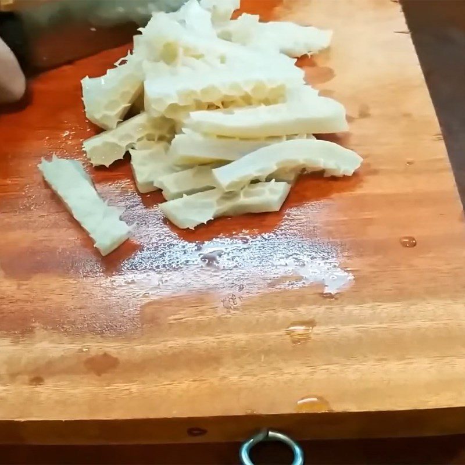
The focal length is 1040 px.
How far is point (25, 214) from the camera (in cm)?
52.5
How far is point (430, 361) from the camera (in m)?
0.47
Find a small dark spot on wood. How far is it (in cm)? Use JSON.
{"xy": [101, 363], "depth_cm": 46.9}
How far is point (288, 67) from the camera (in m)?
0.55
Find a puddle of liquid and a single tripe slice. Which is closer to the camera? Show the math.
Puddle of liquid: pixel (313, 404), depth ≈ 45.6 cm
Single tripe slice: pixel (275, 118), depth ≈ 52.6 cm
Comparison: 45.6 < 52.6
Answer: puddle of liquid
